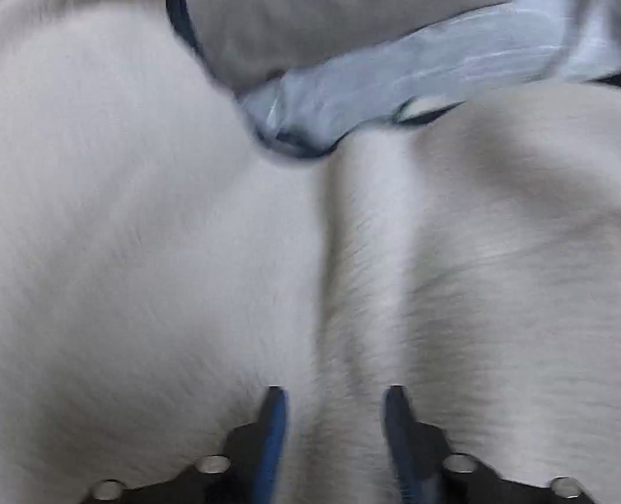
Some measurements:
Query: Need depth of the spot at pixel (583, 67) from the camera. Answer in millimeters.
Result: 205 millimeters
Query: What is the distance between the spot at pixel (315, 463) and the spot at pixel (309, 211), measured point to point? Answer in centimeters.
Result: 14.9 centimeters
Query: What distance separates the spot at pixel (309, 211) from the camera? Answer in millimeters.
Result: 227 millimeters
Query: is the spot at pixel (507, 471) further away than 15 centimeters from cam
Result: no
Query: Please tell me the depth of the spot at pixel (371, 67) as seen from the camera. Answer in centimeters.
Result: 33.6 centimeters
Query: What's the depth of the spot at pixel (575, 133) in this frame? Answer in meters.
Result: 0.145 meters
